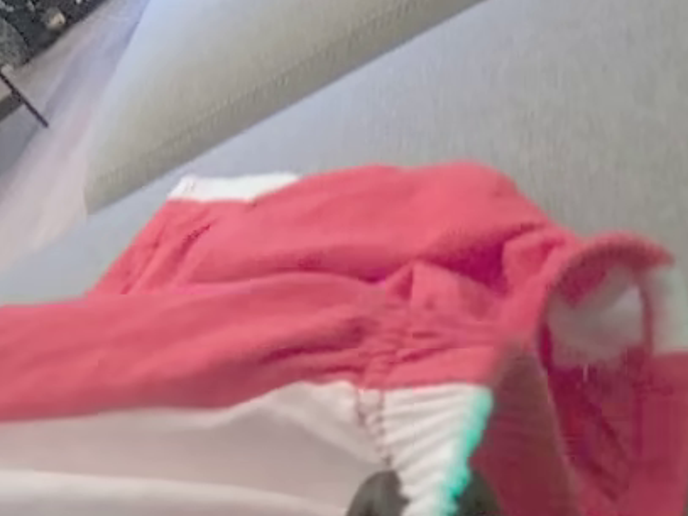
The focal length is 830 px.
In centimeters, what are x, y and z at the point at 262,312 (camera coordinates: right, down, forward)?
(-1.4, 1.0, 15.2)

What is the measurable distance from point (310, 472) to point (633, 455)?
0.080 meters

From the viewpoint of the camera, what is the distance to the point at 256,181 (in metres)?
0.371

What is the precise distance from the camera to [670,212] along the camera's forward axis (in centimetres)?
23.6

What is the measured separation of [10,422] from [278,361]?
6.5 cm

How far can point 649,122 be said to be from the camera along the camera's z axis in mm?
272

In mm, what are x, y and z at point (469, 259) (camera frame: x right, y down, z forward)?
(33, 1, 221)

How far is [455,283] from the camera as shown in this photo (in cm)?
20.5

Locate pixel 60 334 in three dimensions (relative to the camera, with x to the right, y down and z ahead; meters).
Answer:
(-0.057, 0.016, 0.173)

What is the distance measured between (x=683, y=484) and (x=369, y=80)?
303mm

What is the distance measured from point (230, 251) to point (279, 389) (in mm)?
140

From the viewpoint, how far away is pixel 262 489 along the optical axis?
0.137 m

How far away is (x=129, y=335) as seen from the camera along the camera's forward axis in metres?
0.163

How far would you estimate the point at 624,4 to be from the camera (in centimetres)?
34.2

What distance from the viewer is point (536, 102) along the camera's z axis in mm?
318

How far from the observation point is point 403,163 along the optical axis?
33.7 centimetres

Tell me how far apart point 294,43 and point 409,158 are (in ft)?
1.181
